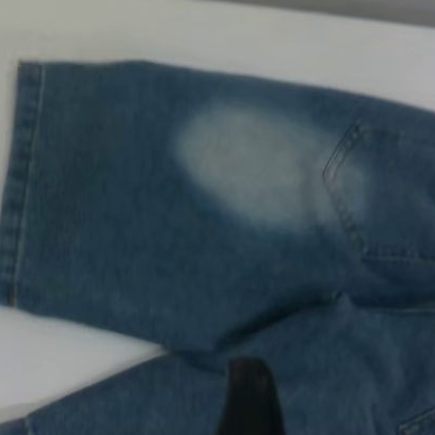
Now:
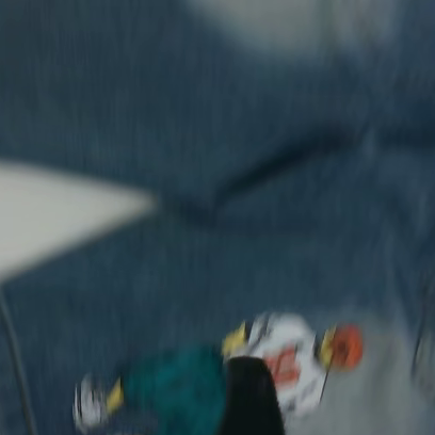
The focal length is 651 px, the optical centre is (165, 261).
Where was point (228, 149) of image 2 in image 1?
[227, 307]
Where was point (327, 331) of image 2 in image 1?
out of view
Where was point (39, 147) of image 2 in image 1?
[69, 303]
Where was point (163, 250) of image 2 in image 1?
[170, 393]
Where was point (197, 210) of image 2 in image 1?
[200, 359]
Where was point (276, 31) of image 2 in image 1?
[267, 212]
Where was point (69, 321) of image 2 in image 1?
out of view
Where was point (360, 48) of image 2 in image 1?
[338, 226]
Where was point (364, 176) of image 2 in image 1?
[343, 334]
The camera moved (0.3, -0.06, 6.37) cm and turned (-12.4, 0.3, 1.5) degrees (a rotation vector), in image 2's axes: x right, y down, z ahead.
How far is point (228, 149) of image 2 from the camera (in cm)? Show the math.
Match in image 1: (227, 307)
Lens distortion: small
With the camera's turn undone = (227, 307) rotated by (12.4, -0.3, -1.5) degrees = (223, 164)
Parallax in y = 164 - 149 = 15 px
Pixels from centre = 164 - 261 = -97 px
Depth = (focal length * move down - pixels from centre * move ahead) / parallax = (651 * (-0.06) - (-97) * 6.37) / 15 = (-39.06 - (-617.89)) / 15 = 578.83 / 15 = 38.6 cm
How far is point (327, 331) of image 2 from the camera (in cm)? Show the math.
Match in image 1: out of view, so can't triangulate
Estimated depth ~ 38.2 cm
